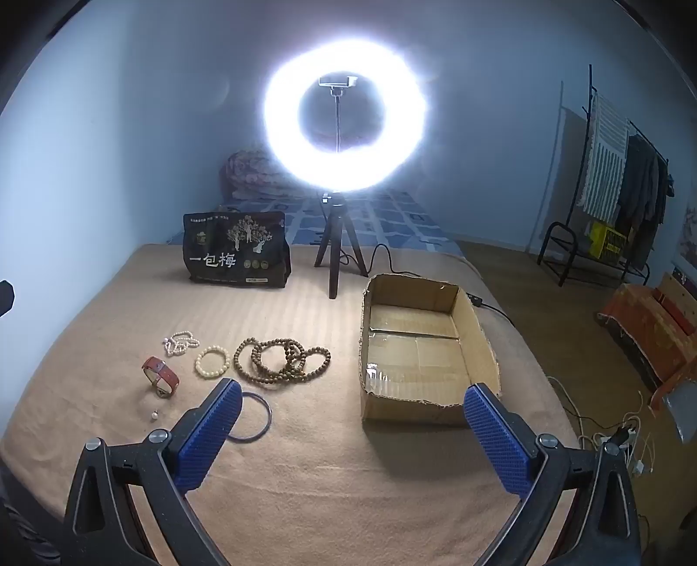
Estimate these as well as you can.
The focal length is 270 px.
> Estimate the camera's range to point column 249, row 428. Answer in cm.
27.6
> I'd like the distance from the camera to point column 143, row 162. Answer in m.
0.542
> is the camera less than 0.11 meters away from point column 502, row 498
Nope
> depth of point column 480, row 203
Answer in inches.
66.7
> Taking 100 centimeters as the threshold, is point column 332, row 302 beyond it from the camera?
Nope
